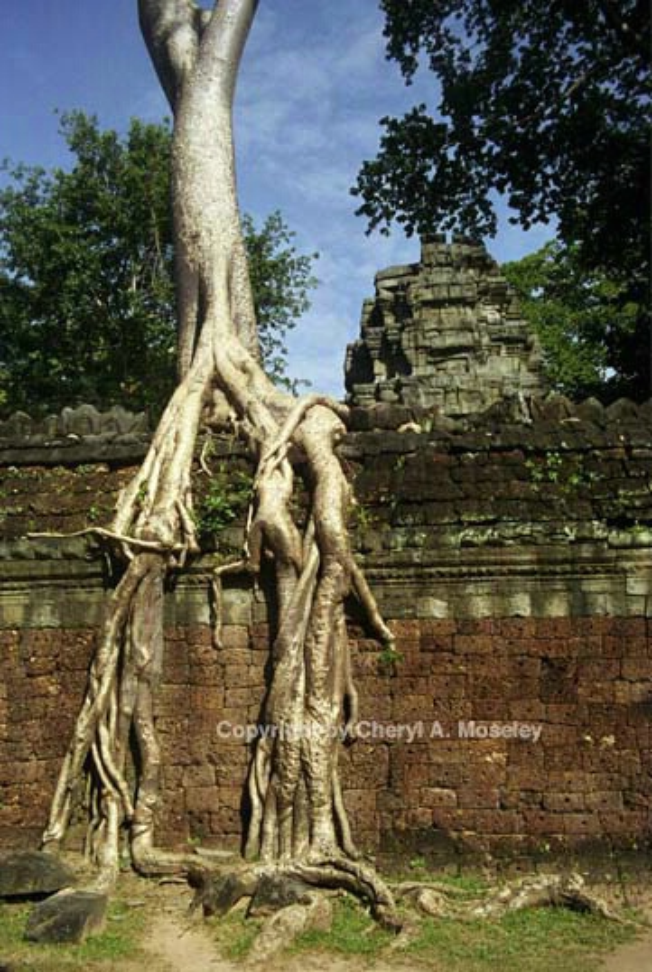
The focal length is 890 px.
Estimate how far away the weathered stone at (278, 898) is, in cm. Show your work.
Edges: (247, 906), (310, 889)
Actual size ≈ 33.6 cm
Size in the image = √((310 − 247)² + (906 − 889)²) = 65 px
Distance from the camera = focal length × actual size / size in the image = 890 × 33.6 / 65 = 460.1 cm
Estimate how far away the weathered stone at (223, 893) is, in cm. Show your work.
Edges: (193, 886), (255, 886)
Actual size ≈ 33.1 cm
Size in the image = 255 − 193 = 62 px
Distance from the camera = focal length × actual size / size in the image = 890 × 33.1 / 62 = 475.1 cm
